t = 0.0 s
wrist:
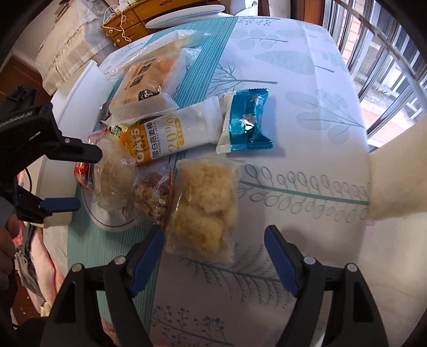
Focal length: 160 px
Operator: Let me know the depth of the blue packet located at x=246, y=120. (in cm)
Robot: Depth: 14 centimeters.
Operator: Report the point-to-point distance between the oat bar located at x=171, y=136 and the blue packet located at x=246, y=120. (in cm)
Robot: 7 centimeters
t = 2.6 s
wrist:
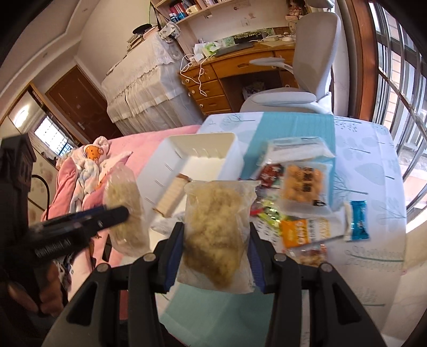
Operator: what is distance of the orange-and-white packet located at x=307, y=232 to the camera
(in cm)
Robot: Somewhere near 23 centimeters.
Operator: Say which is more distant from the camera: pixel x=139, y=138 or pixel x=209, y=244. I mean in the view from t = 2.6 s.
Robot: Pixel x=139, y=138 is deeper.
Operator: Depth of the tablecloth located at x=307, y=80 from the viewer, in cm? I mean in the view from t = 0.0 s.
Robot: It's 15 centimeters away.
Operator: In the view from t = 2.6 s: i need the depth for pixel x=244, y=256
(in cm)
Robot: It's 10 centimeters away.
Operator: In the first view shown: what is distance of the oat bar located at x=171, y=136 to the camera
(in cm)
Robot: Maybe 16 centimeters.
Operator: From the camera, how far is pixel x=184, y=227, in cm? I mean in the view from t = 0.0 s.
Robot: It's 12 centimeters away.
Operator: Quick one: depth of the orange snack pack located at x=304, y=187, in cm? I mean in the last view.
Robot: About 24 centimeters from the camera.
